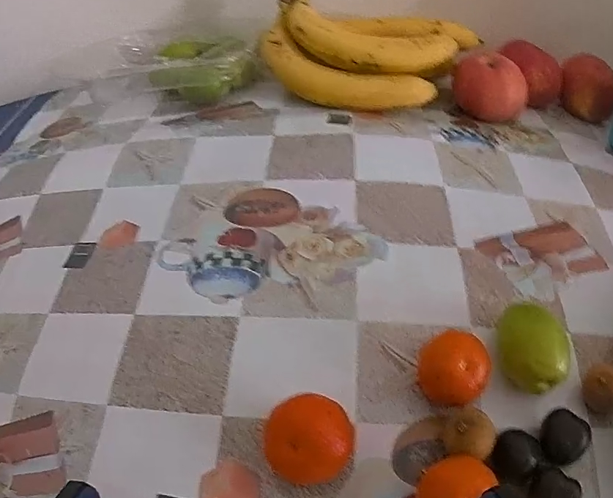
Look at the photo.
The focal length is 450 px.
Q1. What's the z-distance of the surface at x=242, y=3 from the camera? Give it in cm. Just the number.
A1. 47.7

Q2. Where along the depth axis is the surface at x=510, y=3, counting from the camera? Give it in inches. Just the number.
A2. 17.3

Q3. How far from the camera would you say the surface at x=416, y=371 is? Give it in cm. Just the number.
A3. 22.6

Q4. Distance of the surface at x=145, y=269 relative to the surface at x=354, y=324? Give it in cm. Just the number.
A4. 14.1

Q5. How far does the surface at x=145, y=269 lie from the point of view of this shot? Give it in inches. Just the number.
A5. 11.2

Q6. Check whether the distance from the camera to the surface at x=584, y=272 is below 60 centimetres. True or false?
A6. True.

